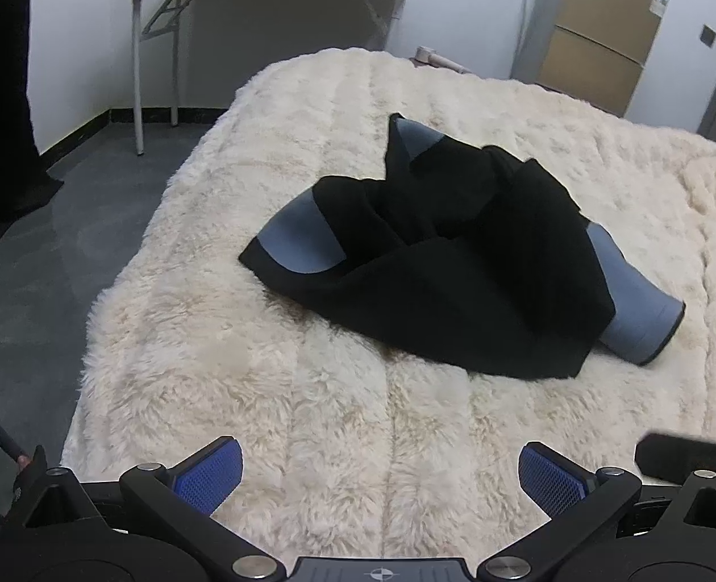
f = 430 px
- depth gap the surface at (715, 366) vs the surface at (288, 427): 9.7 cm
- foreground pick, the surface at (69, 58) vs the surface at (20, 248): the surface at (20, 248)
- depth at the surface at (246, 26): 162.4 cm
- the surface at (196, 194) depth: 37.6 cm
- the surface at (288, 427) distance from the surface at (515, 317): 16.1 cm
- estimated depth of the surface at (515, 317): 26.8 cm
